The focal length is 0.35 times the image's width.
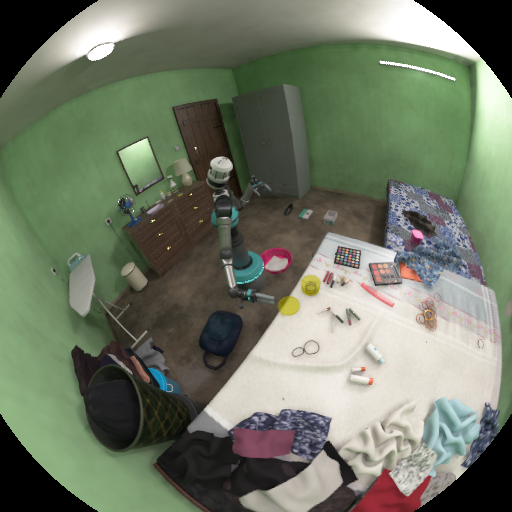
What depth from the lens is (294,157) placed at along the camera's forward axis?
252.1cm

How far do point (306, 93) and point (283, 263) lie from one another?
2791 mm

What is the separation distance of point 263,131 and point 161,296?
9.474 feet

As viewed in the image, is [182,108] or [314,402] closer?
[314,402]

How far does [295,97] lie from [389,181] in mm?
1958

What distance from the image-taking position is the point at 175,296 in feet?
6.507

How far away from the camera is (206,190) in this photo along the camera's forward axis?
2.449 metres

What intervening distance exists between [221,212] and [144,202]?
1827mm

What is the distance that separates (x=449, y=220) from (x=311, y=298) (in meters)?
2.114

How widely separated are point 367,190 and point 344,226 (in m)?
1.099

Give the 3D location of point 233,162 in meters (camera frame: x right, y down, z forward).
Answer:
(-0.435, -1.807, 3.165)

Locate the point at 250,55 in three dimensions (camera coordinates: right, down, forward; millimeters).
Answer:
(-90, -3275, 1637)

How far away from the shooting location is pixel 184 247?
2.449 metres

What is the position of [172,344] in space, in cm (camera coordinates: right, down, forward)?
(-83.1, 88.1, 152.3)

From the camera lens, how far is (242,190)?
3.688 meters

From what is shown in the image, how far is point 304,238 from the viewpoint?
2279 millimetres

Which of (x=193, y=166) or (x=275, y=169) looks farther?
(x=275, y=169)

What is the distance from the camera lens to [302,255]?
81.43 inches

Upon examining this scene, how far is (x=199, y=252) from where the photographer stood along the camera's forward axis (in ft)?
8.225

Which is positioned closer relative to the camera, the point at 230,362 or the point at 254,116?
the point at 230,362

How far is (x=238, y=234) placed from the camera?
1.367 meters

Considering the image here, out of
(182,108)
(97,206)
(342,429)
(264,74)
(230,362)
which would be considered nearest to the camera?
(342,429)

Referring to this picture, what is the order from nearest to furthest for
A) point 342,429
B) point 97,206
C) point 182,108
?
point 342,429
point 97,206
point 182,108
